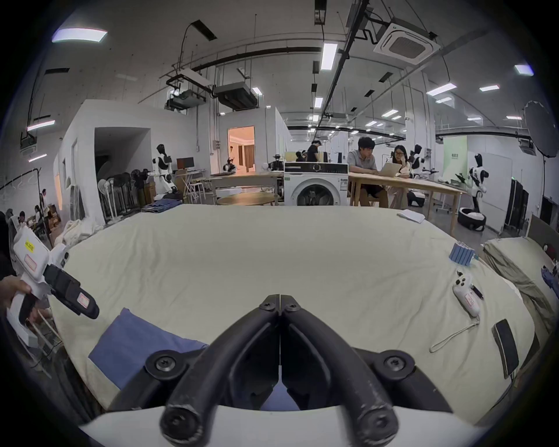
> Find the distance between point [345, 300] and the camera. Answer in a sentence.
From the lens, point [345, 300] is about 11.8 inches away.
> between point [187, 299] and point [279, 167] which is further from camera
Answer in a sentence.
Between point [187, 299] and point [279, 167], the more distant from the lens is point [279, 167].
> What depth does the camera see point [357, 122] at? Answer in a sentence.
Point [357, 122] appears at a camera distance of 270.9 inches.
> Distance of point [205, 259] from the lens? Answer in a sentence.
Point [205, 259] sits 18.0 inches from the camera.
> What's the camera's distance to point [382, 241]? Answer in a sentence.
From the lens, point [382, 241] is about 21.0 inches away.
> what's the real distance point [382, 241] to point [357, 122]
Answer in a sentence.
From point [382, 241] to point [357, 122] it is 353.5 inches.
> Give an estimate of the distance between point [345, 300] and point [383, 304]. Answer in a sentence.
The direct distance between point [345, 300] and point [383, 304] works out to 3.4 inches.
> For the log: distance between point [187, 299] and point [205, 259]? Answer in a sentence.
Measured in 3D, the distance from point [187, 299] to point [205, 259] is 6.6 inches.
